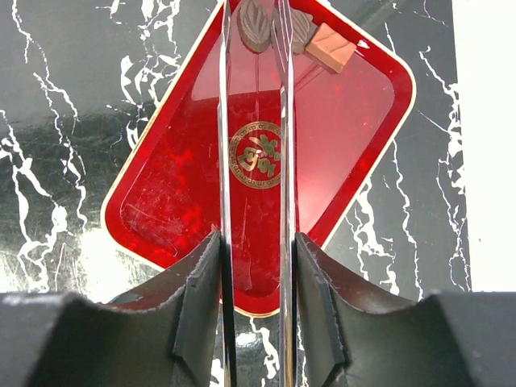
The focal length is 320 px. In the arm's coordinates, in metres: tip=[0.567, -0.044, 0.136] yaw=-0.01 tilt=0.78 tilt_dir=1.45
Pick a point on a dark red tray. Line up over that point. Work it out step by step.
Dark red tray: pixel (160, 211)
Going straight down, the gripper lands at: (243, 207)
Error right in the image ~ -0.069 m
Error up in the image ~ -0.003 m
Image right, in the arm's axes = (cos(yaw), sin(yaw)) = (cos(-0.01), sin(-0.01)) = (1.000, -0.010)
Image up, in the arm's axes = (-sin(yaw), cos(yaw)) = (0.010, 1.000)
Move = error right * image right + error up * image up = -0.069 * (1.000, -0.010) + (-0.003) * (0.010, 1.000) = (-0.069, -0.002) m
Goal = tip + move = (0.567, -0.044) + (-0.069, -0.002) = (0.498, -0.046) m
Distance to move = sqrt((-0.069)**2 + (-0.002)**2) = 0.069 m
Lined up already (within 0.02 m)? 0.069 >= 0.02, so no
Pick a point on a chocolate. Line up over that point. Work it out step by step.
Chocolate: pixel (328, 47)
Going straight down, the gripper lands at: (243, 207)
Error right in the image ~ 0.065 m
Error up in the image ~ 0.124 m
Image right, in the arm's axes = (cos(yaw), sin(yaw)) = (cos(-0.01), sin(-0.01)) = (1.000, -0.010)
Image up, in the arm's axes = (-sin(yaw), cos(yaw)) = (0.010, 1.000)
Move = error right * image right + error up * image up = 0.065 * (1.000, -0.010) + 0.124 * (0.010, 1.000) = (0.066, 0.123) m
Goal = tip + move = (0.567, -0.044) + (0.066, 0.123) = (0.633, 0.079) m
Distance to move = sqrt(0.066**2 + 0.123**2) = 0.140 m
Lined up already (within 0.02 m)? 0.140 >= 0.02, so no
